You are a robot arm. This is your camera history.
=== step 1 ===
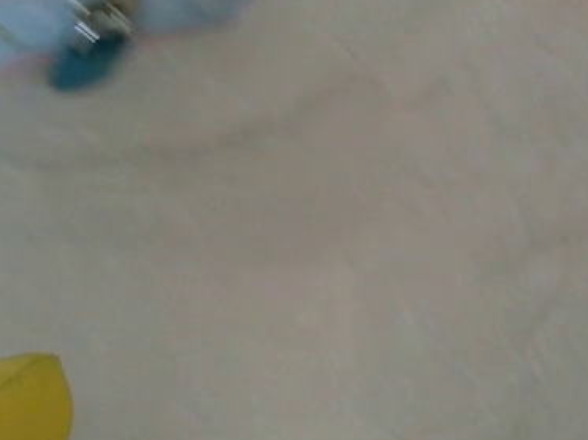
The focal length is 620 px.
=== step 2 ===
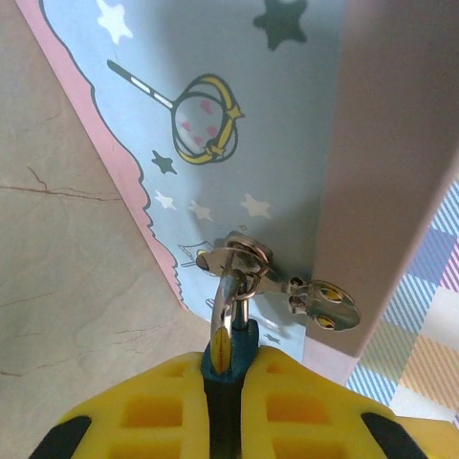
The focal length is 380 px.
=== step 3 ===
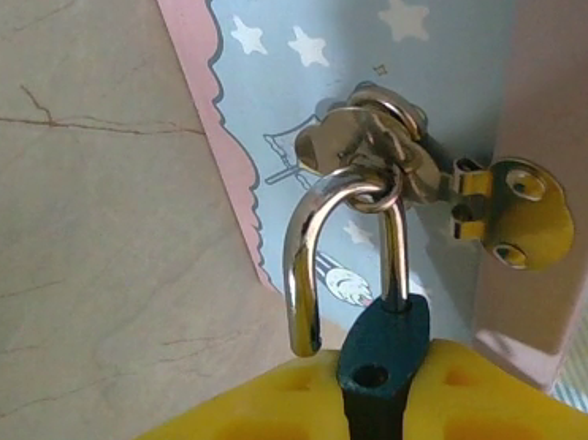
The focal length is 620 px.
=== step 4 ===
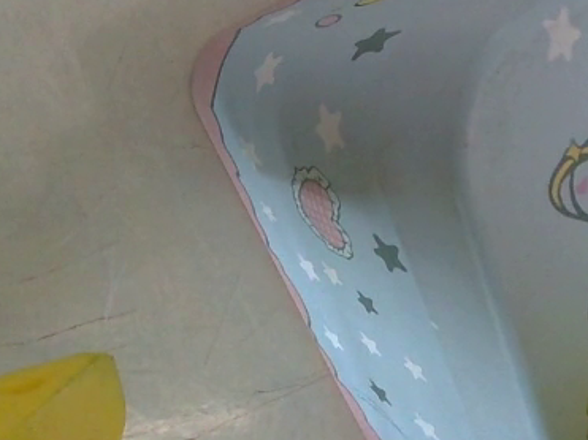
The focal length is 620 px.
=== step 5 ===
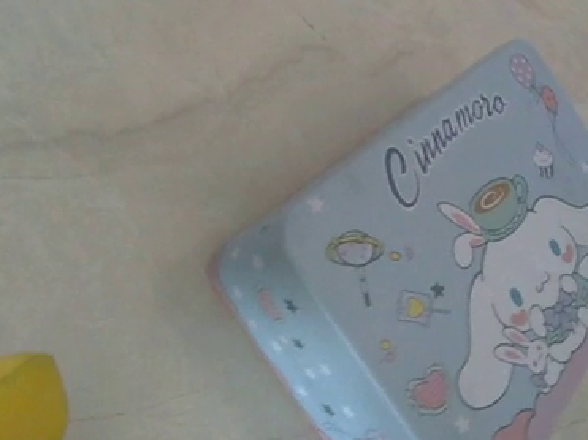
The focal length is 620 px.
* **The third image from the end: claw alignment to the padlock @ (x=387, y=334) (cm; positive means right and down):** [+0.2, -0.7]
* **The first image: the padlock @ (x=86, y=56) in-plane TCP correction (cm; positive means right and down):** [-10.1, -0.5]
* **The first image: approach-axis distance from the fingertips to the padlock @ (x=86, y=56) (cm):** 14.5
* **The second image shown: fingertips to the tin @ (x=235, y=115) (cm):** 6.3
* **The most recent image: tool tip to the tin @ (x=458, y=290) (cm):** 14.5
